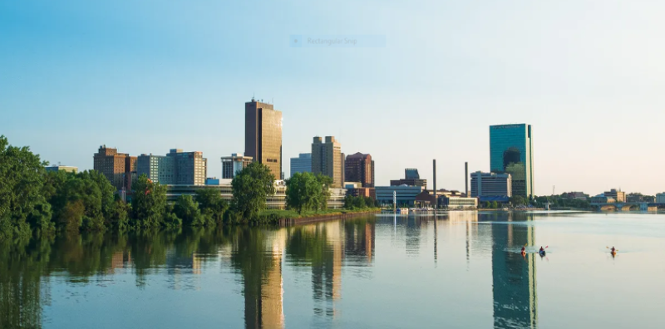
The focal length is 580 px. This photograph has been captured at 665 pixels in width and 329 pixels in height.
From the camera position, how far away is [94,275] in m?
54.4

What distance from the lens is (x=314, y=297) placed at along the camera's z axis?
146 ft

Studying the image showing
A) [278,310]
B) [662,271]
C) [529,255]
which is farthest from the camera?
[529,255]

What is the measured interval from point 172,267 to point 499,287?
3271 centimetres

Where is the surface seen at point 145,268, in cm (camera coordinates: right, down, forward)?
(-1910, 1063, 5909)

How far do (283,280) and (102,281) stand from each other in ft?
52.1

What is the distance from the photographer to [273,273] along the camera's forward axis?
183ft

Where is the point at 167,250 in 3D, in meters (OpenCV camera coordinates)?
(-21.85, 11.39, 76.81)

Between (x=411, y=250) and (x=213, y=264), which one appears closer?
(x=213, y=264)

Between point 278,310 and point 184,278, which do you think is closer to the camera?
point 278,310

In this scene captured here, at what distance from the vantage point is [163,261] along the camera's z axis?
6525cm

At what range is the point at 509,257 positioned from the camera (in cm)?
7144

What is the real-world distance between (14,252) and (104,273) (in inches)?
949

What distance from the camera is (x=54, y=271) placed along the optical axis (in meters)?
56.8

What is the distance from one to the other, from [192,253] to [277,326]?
39.9 metres

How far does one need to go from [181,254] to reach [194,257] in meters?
3.64

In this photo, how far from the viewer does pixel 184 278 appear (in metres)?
52.7

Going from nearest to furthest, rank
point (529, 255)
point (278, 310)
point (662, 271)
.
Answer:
point (278, 310) → point (662, 271) → point (529, 255)

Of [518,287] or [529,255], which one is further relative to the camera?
[529,255]

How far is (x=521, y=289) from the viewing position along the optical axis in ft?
160

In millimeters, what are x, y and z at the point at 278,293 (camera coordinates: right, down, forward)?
(-4251, 10092, 45281)

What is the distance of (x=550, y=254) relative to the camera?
74.9 meters

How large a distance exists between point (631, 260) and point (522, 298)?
111ft
